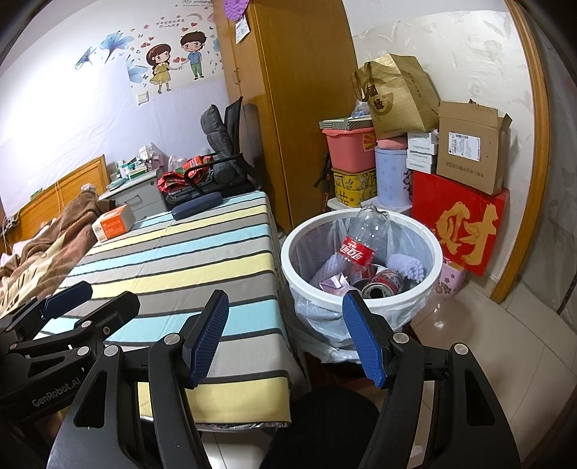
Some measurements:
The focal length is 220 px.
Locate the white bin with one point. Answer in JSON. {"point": [404, 311]}
